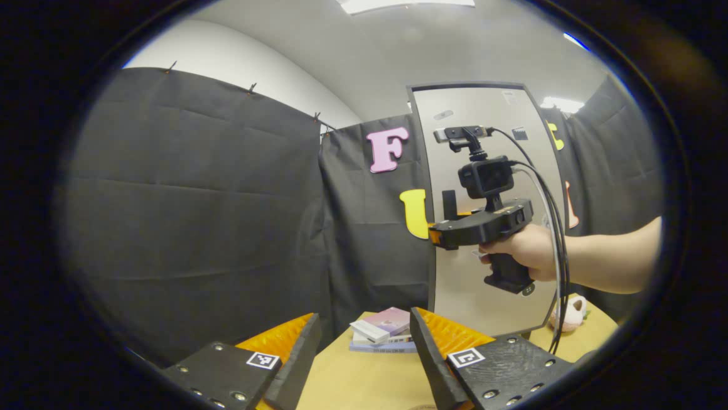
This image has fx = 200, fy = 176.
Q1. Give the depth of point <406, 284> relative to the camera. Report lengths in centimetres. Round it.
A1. 105 centimetres

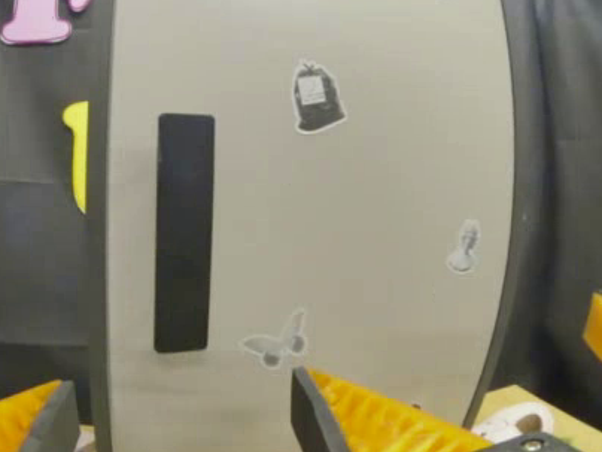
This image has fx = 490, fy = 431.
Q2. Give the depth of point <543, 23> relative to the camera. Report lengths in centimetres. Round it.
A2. 120 centimetres

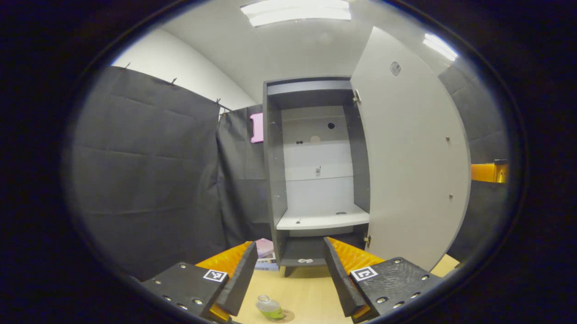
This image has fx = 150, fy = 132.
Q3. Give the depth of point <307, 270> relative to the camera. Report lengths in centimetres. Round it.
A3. 57 centimetres

